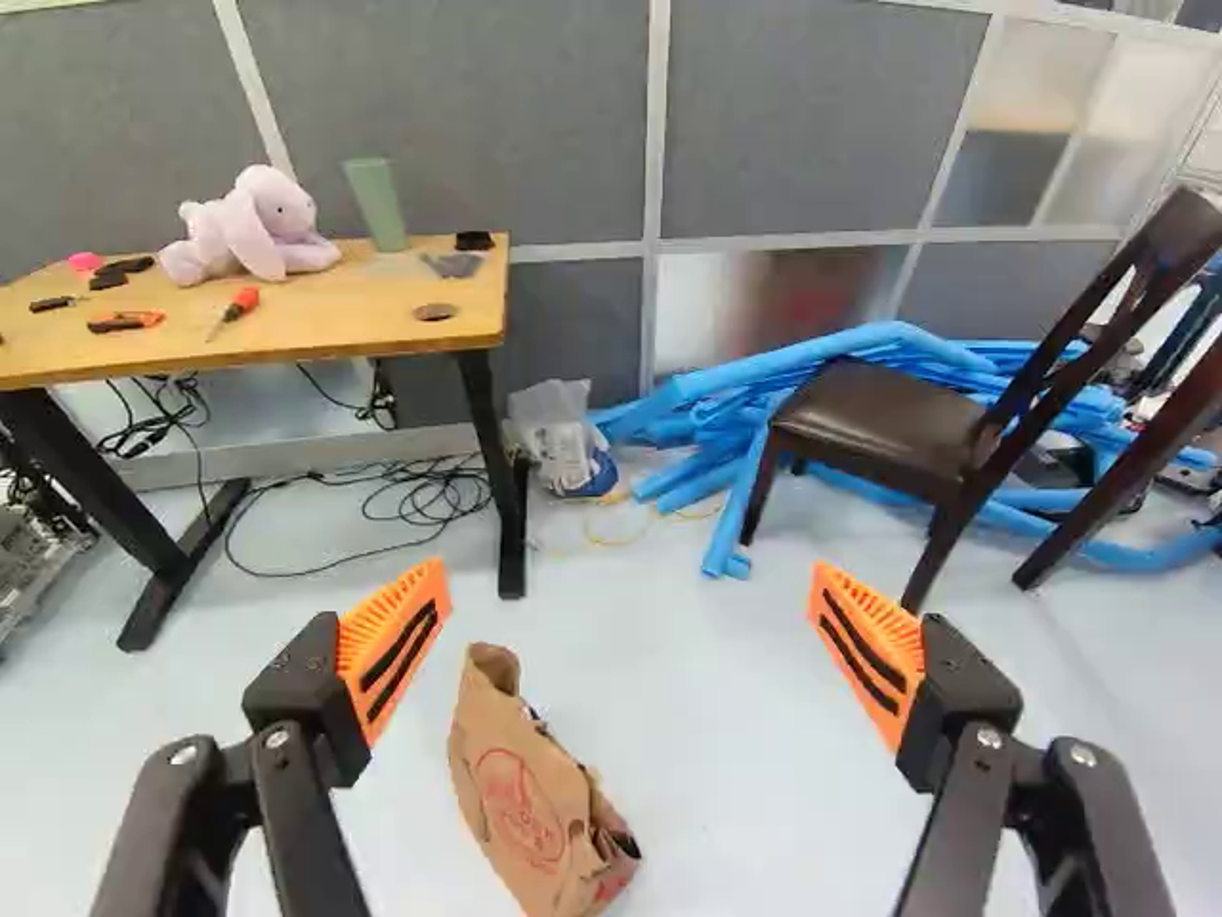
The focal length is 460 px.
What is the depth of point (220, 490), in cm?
140.9
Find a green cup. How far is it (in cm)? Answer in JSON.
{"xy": [373, 203], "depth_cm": 91.7}
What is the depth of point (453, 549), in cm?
128.3
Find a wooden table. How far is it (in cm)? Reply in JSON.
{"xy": [413, 325], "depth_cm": 72.3}
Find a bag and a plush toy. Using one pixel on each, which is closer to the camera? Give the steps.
Bag: at (535, 791), depth ≈ 64.0 cm
Plush toy: at (251, 232), depth ≈ 79.6 cm
Depths: 64.0 < 79.6
Closer to the camera: bag
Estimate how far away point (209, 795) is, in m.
0.098
